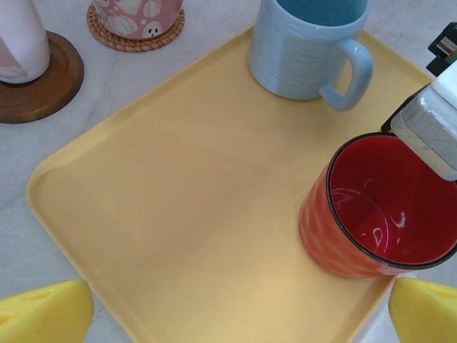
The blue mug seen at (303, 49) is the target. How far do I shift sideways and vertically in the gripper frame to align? 2.2 inches to the right, then 2.5 inches up.
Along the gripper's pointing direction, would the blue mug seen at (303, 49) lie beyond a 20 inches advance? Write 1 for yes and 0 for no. 0
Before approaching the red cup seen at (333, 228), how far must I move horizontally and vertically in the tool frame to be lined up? 2.5 inches to the right, then 1.6 inches down.
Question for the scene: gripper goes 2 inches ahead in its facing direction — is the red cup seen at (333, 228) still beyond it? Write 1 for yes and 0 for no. 1
